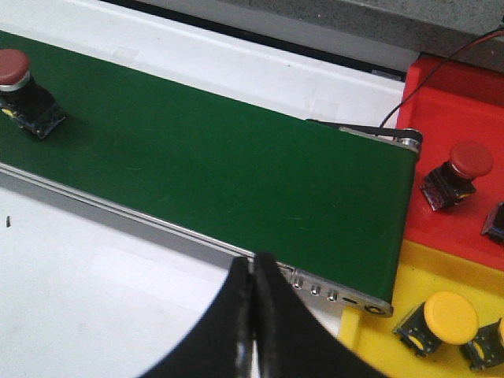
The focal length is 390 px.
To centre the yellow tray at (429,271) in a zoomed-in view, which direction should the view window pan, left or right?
right
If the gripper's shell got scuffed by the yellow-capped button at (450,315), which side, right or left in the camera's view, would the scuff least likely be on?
left
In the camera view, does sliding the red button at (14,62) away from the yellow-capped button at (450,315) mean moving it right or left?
left
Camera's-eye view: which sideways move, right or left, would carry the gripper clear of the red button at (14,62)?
right
